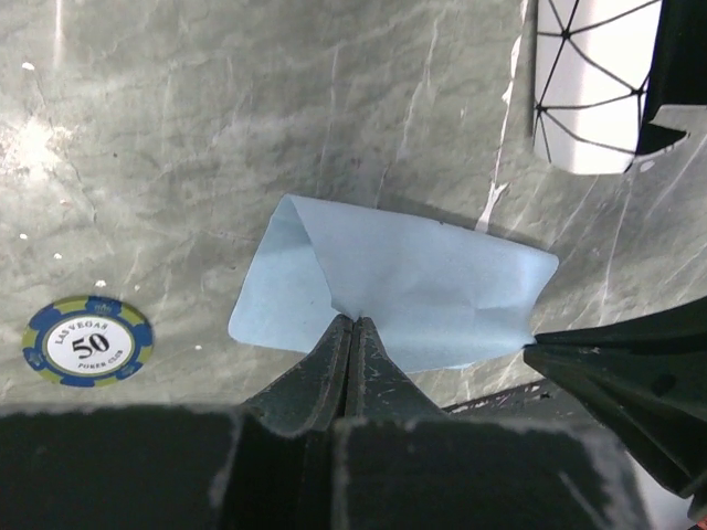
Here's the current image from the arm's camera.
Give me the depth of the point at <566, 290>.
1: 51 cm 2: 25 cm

2

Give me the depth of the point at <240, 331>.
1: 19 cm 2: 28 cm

1

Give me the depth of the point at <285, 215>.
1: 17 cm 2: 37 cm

1

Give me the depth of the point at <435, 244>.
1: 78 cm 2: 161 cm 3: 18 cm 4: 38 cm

3

